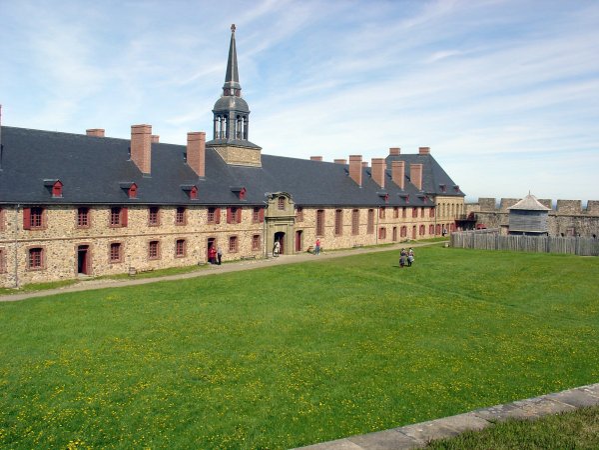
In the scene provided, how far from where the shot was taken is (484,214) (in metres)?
75.8

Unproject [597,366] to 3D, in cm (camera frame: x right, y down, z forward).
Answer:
(999, 473, 1892)

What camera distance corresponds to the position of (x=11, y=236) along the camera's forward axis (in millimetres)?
32781

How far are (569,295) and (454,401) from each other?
20255 millimetres

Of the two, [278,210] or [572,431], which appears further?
[278,210]

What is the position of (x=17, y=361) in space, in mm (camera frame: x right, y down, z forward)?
(-9210, 4450, 18438)

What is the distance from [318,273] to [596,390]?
84.7ft

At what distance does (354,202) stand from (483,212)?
2488 centimetres

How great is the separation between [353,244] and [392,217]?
27.1 ft

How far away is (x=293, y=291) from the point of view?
31859 mm

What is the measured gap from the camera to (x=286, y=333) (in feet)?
74.1

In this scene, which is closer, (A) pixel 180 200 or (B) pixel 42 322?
(B) pixel 42 322

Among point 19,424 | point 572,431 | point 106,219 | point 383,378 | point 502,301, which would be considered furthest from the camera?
point 106,219

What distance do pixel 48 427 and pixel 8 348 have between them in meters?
7.57

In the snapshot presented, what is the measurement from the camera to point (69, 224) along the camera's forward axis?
1400 inches

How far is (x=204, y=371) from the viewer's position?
17844mm

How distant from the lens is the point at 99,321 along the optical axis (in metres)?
24.0

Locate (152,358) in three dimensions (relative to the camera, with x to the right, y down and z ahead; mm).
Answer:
(-4972, 4500, 19062)

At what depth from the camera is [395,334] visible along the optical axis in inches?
901

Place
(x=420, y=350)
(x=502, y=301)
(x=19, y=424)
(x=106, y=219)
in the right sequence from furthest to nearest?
(x=106, y=219) → (x=502, y=301) → (x=420, y=350) → (x=19, y=424)

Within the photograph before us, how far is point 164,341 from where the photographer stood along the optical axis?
69.4ft

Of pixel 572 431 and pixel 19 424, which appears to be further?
pixel 19 424

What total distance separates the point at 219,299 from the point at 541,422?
20.6 metres
